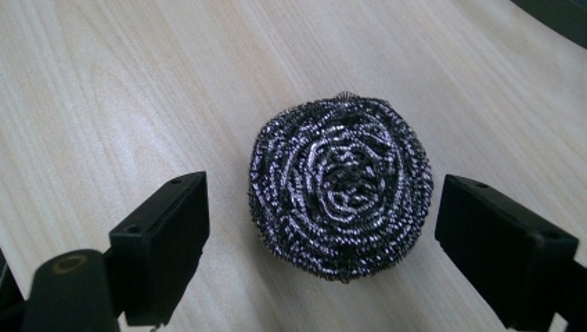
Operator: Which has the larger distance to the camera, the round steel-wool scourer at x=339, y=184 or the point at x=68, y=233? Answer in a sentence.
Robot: As for the round steel-wool scourer at x=339, y=184 and the point at x=68, y=233, the farther away is the point at x=68, y=233.
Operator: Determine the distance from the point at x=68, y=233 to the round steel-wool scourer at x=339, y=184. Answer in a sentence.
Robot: The distance separating the point at x=68, y=233 and the round steel-wool scourer at x=339, y=184 is roughly 11.6 centimetres.
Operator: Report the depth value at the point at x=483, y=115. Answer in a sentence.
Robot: The camera sees the point at x=483, y=115 at a depth of 12.6 centimetres.
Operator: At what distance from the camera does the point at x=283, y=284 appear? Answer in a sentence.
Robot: The estimated depth of the point at x=283, y=284 from the camera is 12.1 centimetres.
